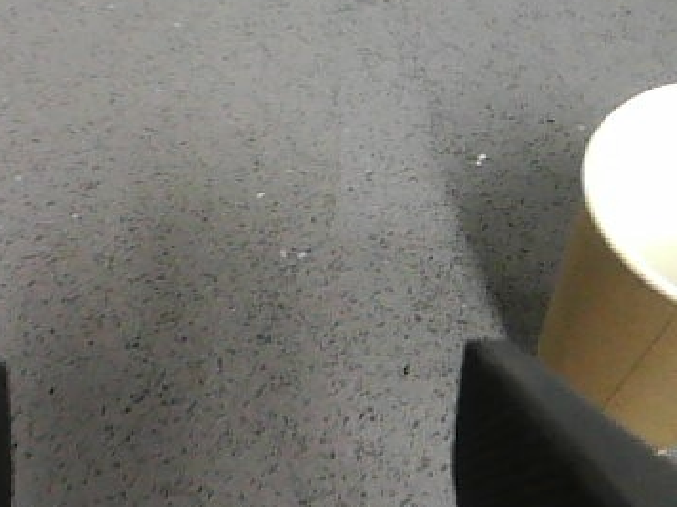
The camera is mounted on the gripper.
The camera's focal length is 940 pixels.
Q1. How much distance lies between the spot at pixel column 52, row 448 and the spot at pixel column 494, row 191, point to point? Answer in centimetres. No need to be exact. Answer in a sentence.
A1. The segment joining the spot at pixel column 52, row 448 and the spot at pixel column 494, row 191 has a length of 23 cm.

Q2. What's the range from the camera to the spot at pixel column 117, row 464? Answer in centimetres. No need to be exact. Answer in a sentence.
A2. Looking through the camera, the spot at pixel column 117, row 464 is about 36 cm away.

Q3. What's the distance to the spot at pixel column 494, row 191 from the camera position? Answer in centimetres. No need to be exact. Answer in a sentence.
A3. The spot at pixel column 494, row 191 has a depth from the camera of 45 cm.

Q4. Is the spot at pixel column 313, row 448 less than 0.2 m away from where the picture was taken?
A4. no

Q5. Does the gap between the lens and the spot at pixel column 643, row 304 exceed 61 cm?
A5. no

